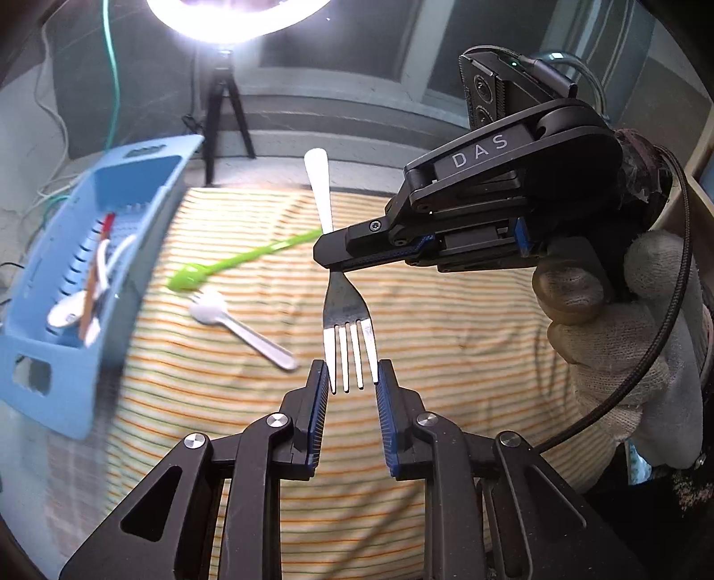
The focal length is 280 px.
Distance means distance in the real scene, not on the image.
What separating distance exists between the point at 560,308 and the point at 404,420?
0.238ft

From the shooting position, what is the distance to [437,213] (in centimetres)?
9.9

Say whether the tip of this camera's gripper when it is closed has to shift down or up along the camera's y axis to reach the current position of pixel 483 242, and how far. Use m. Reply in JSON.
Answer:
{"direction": "up", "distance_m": 0.064}

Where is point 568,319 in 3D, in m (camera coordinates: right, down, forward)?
(0.085, 0.009, 0.083)

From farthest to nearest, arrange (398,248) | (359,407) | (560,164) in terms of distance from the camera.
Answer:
(359,407)
(398,248)
(560,164)

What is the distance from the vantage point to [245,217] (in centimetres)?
27.9

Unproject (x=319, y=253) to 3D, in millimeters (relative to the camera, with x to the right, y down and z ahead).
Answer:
(-16, -22, 139)

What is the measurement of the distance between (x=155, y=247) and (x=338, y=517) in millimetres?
285

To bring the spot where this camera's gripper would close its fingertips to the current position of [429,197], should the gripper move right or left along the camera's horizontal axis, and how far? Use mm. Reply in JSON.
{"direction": "right", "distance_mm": 26}

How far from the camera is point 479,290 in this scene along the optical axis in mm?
282

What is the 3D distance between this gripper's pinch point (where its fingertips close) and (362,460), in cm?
8.7

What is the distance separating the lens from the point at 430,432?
0.070m

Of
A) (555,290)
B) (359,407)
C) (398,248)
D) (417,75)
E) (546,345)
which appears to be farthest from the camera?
(417,75)

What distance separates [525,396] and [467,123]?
0.588 metres

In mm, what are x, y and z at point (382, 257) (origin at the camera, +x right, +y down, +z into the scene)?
(15, -19, 135)

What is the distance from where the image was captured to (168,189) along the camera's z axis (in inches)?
8.75

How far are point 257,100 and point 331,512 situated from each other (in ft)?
1.961

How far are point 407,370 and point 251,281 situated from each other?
15.5 centimetres

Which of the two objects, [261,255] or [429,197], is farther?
[261,255]

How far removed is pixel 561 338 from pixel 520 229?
5.2 cm

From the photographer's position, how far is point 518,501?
0.133 ft

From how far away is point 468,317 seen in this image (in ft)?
0.838

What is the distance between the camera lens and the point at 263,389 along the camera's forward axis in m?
0.186

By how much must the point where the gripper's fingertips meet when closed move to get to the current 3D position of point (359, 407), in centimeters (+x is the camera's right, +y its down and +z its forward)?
(0.6, 4.7, 6.1)

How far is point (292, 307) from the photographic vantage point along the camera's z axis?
0.752 feet

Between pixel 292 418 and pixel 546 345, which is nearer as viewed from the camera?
pixel 292 418

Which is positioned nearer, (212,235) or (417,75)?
(212,235)
